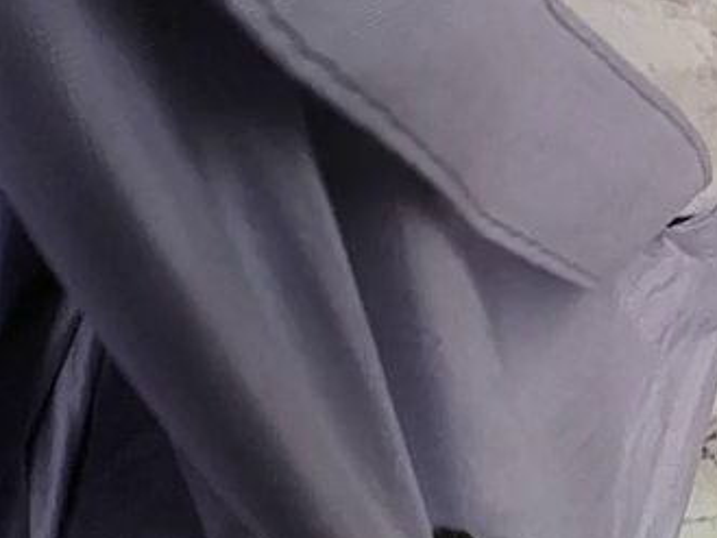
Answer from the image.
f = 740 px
the point at x=694, y=536 depth from viewpoint - 15.0 centimetres
range to the point at x=663, y=384 - 16.2 centimetres
depth of the point at x=626, y=386 - 16.2 centimetres
the point at x=110, y=438 distance to camera - 18.6 centimetres
the point at x=582, y=434 z-depth - 15.6 centimetres
